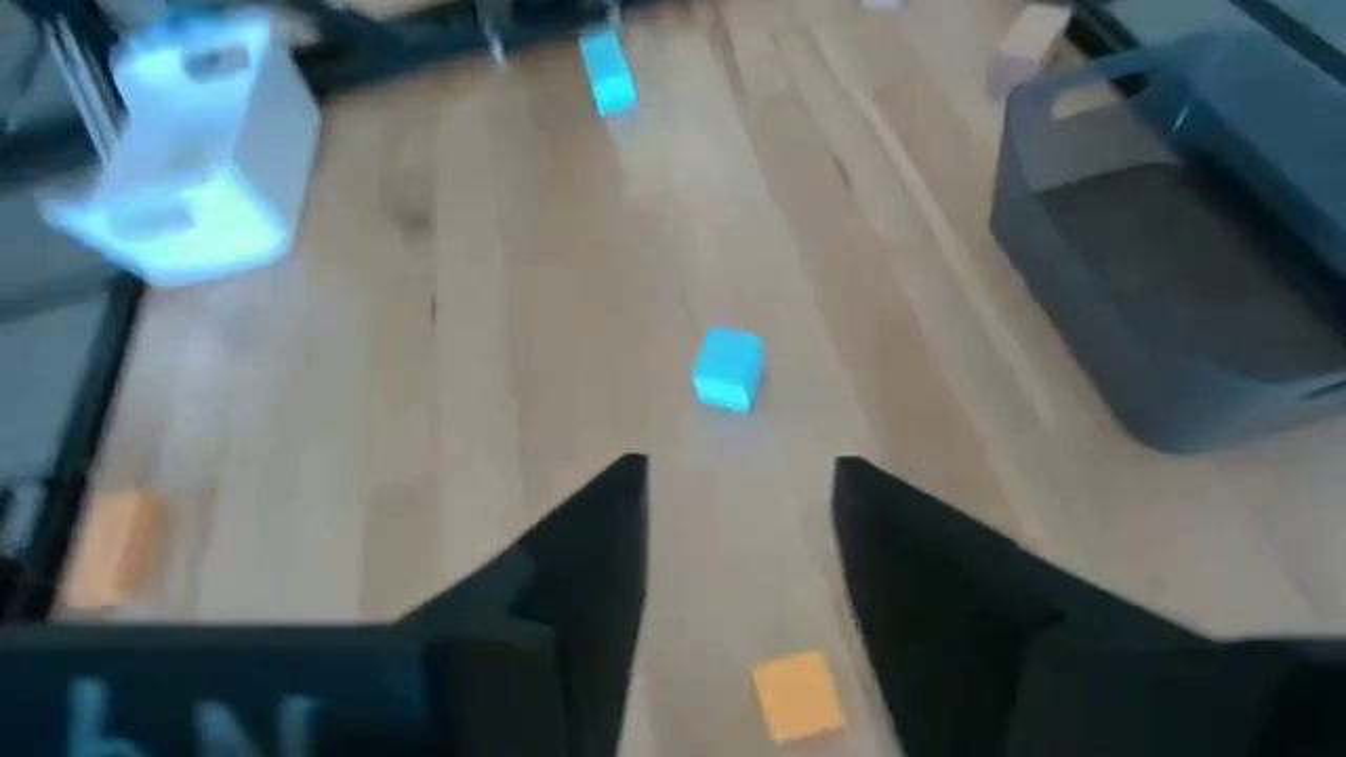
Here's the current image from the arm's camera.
Query: Sweeping across the image from its right edge, which of the tan block located at (1031,43) or the orange block located at (796,692) would the gripper draw level with first?
Result: the tan block
Query: Cutting a taut straight cable from the camera to each object, which object, the orange block located at (796,692) or the tan block located at (1031,43), gets the shorter cable?
Result: the orange block
Query: In a nearest-first ordering of the tan block located at (1031,43) and the orange block located at (796,692) by distance from the camera, would placing the orange block located at (796,692) first be wrong or correct?
Result: correct
Query: If the orange block located at (796,692) and the tan block located at (1031,43) traded places, would the orange block located at (796,692) then be on the right or left of the tan block located at (1031,43) in the photo?
Result: right
Query: If this photo were flipped vertically, which side would the grey bin located at (1170,211) be on, left or right?
Result: right
